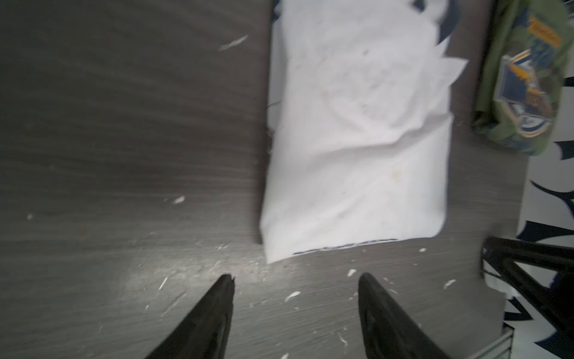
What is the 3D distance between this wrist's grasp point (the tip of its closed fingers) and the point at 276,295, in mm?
109

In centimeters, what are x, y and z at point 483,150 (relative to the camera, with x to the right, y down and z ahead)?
(34.6, -3.7, 36.1)

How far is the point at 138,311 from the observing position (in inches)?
5.44

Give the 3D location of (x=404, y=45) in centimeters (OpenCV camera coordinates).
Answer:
(10.4, -11.0, 18.5)

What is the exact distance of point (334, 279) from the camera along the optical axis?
0.219 meters

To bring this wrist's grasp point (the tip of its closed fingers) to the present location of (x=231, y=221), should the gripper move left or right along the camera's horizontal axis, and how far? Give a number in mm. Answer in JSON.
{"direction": "left", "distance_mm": 48}

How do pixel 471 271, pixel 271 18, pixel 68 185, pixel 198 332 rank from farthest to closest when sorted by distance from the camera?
pixel 471 271
pixel 271 18
pixel 68 185
pixel 198 332

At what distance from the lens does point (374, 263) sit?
0.809 feet

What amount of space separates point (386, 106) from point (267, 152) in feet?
0.381

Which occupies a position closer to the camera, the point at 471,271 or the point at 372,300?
the point at 372,300

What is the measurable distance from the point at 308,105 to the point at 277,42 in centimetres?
5.4

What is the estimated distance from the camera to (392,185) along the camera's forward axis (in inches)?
7.66

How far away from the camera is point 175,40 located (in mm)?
136

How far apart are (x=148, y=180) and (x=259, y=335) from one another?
0.157 metres

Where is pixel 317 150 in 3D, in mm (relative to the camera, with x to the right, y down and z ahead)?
(20, -17, 164)

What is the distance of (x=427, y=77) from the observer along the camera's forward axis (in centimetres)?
21.3

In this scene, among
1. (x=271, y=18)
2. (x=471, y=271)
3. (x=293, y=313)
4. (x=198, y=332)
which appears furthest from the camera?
(x=471, y=271)

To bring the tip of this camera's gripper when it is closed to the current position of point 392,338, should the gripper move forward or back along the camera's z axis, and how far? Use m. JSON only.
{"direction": "back", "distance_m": 0.030}

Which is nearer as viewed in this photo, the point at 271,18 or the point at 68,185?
the point at 68,185

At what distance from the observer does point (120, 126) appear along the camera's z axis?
0.127 metres

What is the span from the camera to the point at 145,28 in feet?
0.422

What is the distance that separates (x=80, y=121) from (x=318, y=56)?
16.3 cm

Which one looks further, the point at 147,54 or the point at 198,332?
the point at 147,54

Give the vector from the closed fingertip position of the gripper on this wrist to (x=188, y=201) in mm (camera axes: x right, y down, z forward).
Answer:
(-76, -31, 53)

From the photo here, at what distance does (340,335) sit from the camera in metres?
0.230

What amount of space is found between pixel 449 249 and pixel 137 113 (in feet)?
1.449
